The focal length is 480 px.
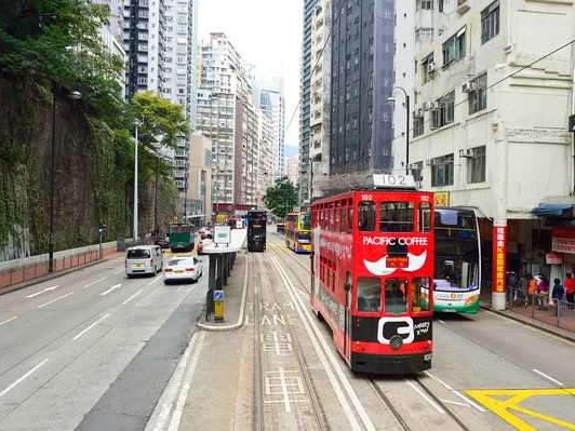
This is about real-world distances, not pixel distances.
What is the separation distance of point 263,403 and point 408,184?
561 centimetres

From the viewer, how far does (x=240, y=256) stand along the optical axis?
44.3 metres

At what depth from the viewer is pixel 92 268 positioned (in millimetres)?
34727

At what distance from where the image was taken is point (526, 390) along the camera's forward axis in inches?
393

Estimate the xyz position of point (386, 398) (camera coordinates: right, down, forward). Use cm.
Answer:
(192, 355, 929)

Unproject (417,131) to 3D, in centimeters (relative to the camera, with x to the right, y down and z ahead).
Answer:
(828, -535, 3039)

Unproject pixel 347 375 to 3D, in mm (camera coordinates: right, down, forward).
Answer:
(1348, 3589, 10756)

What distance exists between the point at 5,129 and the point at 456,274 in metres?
27.9

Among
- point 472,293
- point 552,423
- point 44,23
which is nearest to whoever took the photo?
point 552,423

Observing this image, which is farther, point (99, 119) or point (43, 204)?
point (99, 119)

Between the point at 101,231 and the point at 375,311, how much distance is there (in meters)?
35.8

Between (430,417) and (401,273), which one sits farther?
(401,273)

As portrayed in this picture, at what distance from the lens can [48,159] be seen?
35935mm

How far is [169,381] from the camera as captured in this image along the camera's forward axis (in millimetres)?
10278

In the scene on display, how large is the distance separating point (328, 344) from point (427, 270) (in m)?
4.60

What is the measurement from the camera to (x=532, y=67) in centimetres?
2025

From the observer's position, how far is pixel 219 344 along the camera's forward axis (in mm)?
13613

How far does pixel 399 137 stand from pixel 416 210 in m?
26.5

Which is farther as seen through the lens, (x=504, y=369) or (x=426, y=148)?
(x=426, y=148)

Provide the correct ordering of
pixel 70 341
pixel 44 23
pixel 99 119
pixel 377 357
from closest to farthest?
1. pixel 377 357
2. pixel 70 341
3. pixel 44 23
4. pixel 99 119

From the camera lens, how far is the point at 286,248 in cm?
5416

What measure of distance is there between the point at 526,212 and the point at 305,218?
2610 centimetres

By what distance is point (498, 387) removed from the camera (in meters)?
10.2
